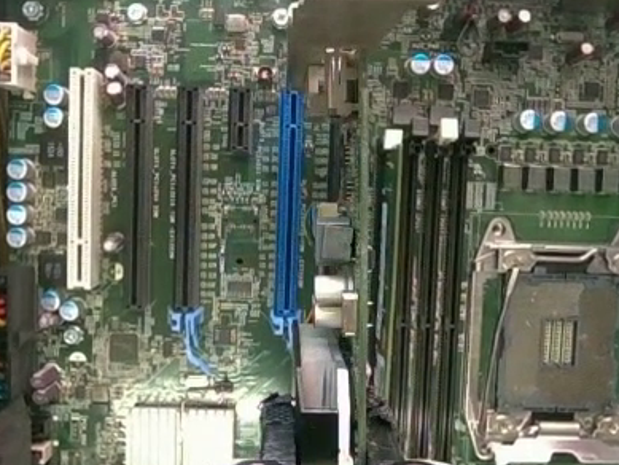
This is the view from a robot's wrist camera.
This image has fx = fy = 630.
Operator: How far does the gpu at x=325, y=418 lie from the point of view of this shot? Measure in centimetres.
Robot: 13 centimetres
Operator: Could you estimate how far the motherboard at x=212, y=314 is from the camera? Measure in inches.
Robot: 10 inches
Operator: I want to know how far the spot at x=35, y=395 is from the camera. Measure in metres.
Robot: 0.25 metres
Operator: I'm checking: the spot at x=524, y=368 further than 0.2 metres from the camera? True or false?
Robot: true
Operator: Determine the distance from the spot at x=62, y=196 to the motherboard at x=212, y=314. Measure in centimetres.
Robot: 8 centimetres
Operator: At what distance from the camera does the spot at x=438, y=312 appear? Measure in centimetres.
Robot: 26 centimetres
